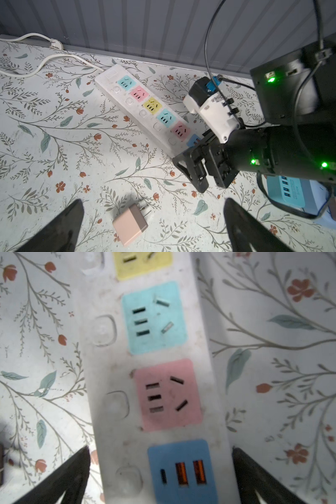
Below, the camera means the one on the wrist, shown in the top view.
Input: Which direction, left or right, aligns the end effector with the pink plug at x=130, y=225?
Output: Going by the photo, left.
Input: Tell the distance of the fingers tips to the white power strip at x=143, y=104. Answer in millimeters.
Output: Distance is 247 mm.
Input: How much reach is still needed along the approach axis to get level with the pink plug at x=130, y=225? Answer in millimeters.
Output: Approximately 73 mm.
